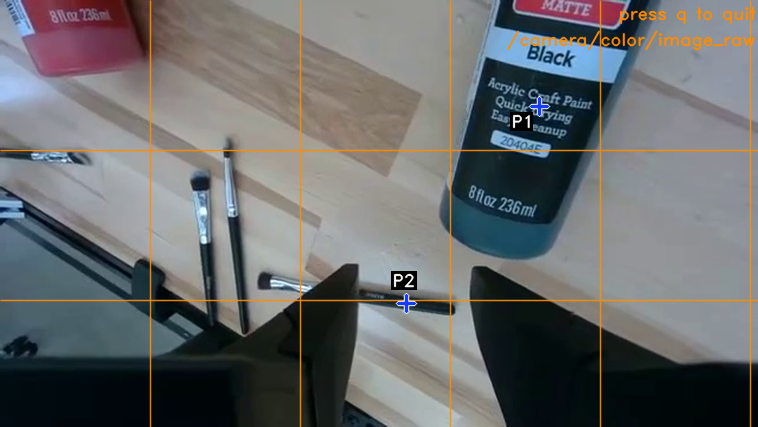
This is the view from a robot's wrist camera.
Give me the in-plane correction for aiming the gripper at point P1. 1.5 inches right and 1.8 inches up.
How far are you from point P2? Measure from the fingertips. About 4.8 inches.
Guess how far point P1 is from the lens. About 4.7 inches.
